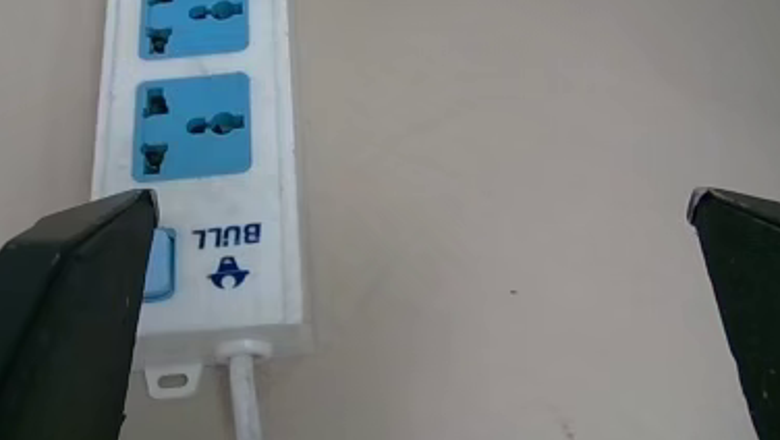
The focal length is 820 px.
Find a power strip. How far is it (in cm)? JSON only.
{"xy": [193, 125], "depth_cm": 23.1}
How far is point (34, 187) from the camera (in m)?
0.260
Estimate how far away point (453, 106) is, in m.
0.267
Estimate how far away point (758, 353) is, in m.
0.088
